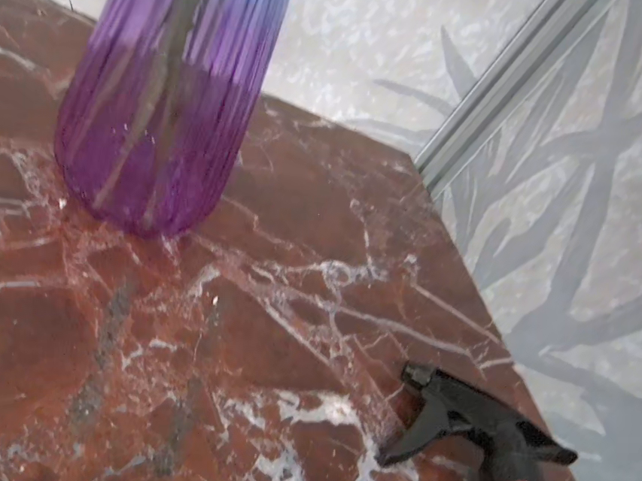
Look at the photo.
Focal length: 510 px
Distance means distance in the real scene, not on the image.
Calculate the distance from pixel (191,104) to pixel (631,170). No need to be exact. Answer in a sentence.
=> The segment joining pixel (191,104) and pixel (631,170) has a length of 37 cm.
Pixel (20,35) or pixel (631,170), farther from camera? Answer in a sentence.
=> Measured from the camera, the farther of pixel (20,35) and pixel (631,170) is pixel (631,170).
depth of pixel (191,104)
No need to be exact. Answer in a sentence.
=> Seen from the camera, pixel (191,104) lies at a depth of 25 cm.
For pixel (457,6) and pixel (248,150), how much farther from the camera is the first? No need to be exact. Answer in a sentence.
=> Taking pixel (248,150) as the reference, pixel (457,6) is farther away by 12 cm.
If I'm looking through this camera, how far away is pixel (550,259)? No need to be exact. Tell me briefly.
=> The depth of pixel (550,259) is 50 cm.
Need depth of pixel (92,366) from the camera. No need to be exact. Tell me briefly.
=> Along the camera's viewing axis, pixel (92,366) is 21 cm out.
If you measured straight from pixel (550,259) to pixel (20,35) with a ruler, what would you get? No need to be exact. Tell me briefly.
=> The Euclidean distance from pixel (550,259) to pixel (20,35) measures 47 cm.
